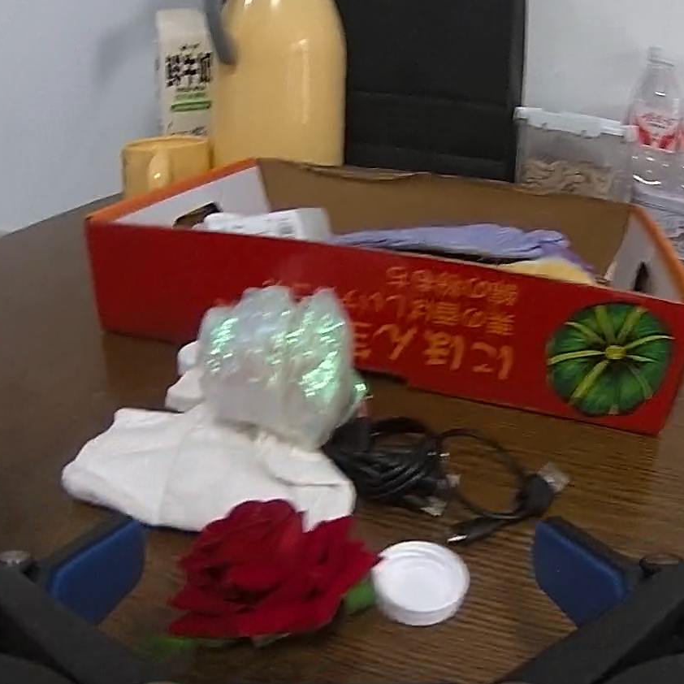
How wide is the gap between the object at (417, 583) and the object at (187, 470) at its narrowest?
2.1 centimeters.
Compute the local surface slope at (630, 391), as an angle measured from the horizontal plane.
88 deg.
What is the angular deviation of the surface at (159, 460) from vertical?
84 deg.
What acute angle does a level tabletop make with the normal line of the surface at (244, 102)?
0 deg.
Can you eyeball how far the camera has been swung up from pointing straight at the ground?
64 deg.
